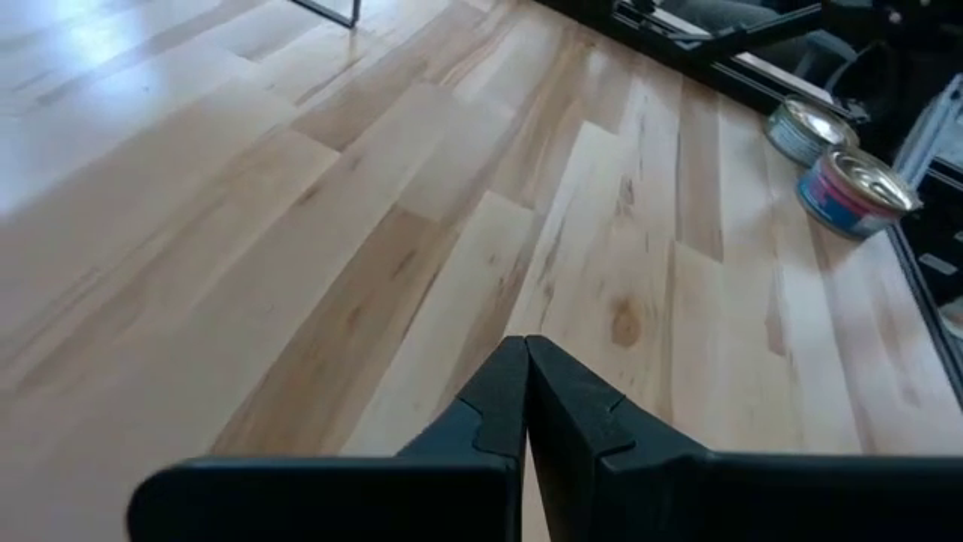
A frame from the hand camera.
Measured along the approach axis, the fingertips are short of the carried tin near x=858, y=196 by 12.4 inches.
The carried tin near x=858, y=196 is positioned to the gripper's right.
